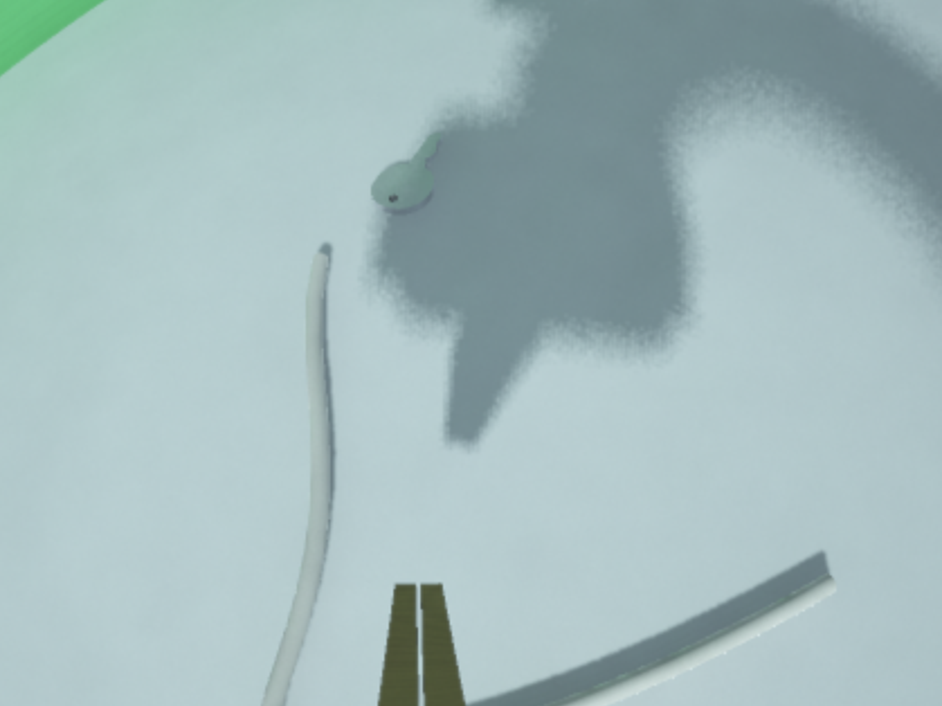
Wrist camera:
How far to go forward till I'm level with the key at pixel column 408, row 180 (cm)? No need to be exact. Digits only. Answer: 15
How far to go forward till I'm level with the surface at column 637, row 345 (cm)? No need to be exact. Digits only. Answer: 9
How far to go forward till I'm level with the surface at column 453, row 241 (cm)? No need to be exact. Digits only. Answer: 13
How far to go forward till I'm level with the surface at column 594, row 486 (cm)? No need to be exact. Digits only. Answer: 6
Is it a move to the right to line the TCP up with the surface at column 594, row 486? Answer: yes
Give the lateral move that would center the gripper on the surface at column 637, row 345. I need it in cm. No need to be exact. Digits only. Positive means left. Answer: -7
